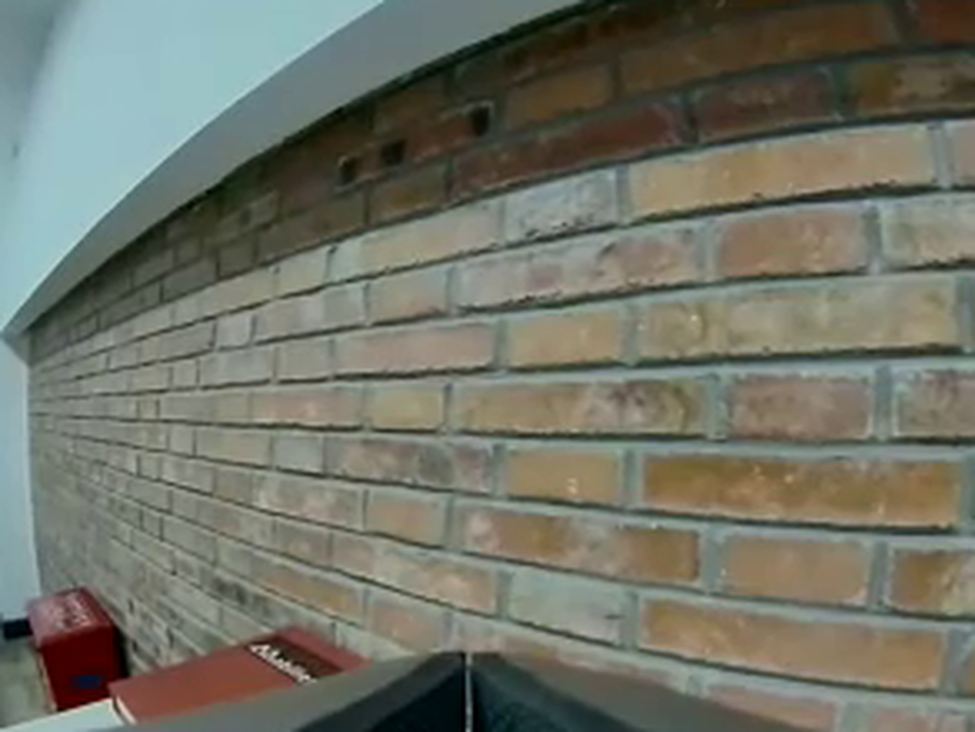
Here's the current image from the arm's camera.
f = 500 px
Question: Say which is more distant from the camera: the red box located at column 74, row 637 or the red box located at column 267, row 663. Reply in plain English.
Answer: Farther: the red box located at column 74, row 637

